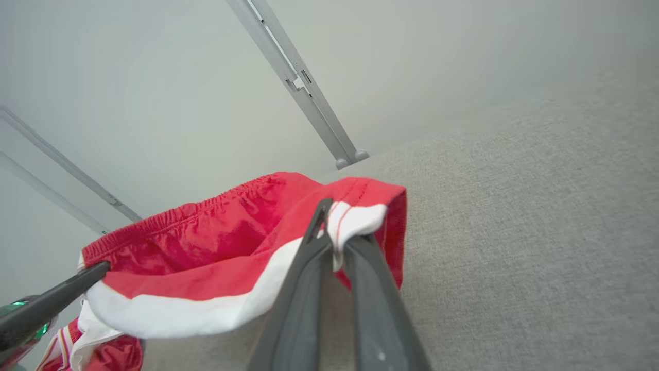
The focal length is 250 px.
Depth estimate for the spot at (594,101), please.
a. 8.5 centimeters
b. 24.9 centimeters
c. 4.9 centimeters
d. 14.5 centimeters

b

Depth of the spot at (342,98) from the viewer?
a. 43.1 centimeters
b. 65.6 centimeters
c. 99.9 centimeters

b

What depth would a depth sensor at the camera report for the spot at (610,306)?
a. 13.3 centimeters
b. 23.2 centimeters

a

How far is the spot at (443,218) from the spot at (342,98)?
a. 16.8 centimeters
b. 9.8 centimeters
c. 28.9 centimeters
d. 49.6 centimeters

d

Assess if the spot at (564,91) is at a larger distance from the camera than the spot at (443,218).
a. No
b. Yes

b

